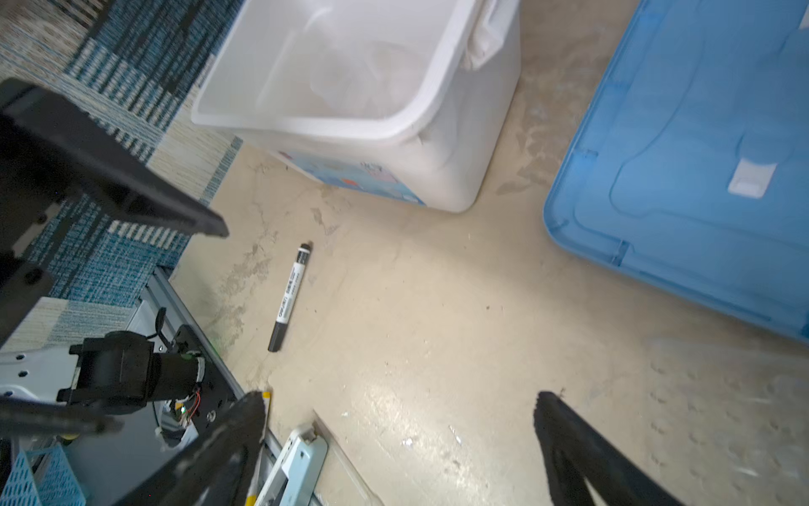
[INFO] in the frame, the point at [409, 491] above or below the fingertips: Below
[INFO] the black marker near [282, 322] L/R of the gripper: Left
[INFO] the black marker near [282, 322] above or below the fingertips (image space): Above
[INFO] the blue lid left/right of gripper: Right
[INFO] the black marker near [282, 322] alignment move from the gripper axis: Left: 0.158 metres; down: 0.172 metres
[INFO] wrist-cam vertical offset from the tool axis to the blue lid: Up: 0.018 metres
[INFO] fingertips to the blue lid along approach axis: 0.157 metres
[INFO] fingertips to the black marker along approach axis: 0.247 metres
